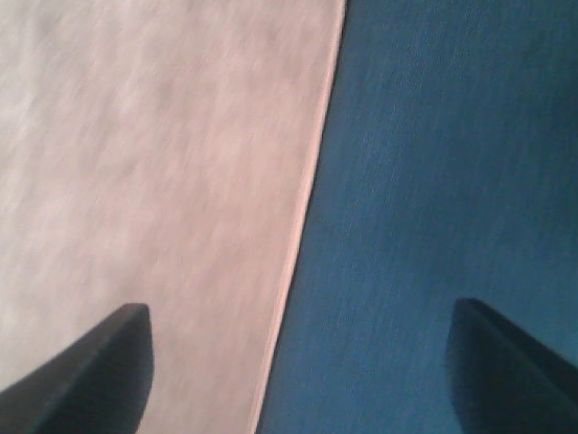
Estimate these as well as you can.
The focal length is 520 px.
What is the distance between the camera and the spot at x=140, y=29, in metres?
about 0.272 metres
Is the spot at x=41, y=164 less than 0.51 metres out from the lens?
yes
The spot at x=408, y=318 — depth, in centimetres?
about 25.8 centimetres
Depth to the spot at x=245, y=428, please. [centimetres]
about 29.1 centimetres
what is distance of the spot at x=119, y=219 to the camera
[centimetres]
about 29.2 centimetres
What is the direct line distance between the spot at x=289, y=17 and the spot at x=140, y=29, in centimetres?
about 8.0 centimetres
